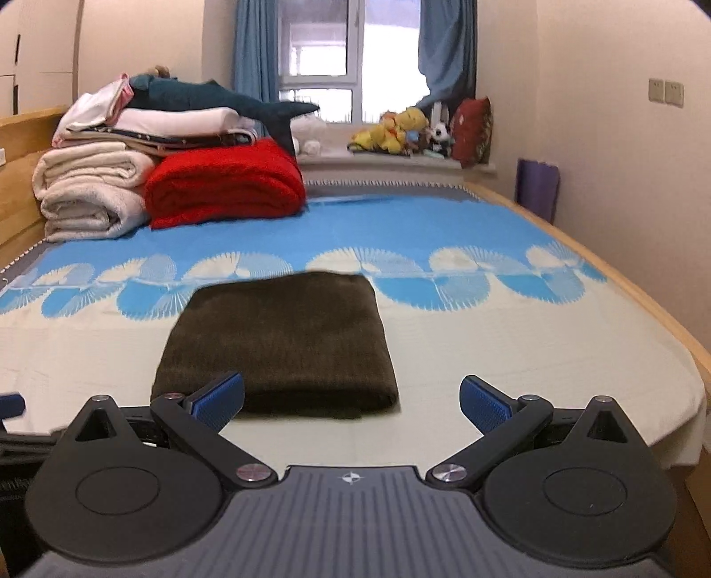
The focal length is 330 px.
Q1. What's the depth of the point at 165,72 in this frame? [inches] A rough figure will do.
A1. Roughly 44 in from the viewpoint.

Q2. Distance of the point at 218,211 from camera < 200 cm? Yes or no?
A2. Yes.

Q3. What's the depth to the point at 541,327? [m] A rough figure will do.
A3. It's 0.58 m away.

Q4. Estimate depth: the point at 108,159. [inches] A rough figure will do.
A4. I'd say 36 in.

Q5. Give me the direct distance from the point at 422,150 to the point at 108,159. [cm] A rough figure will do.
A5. They're about 153 cm apart.

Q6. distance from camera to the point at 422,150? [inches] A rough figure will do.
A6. The depth is 66 in.

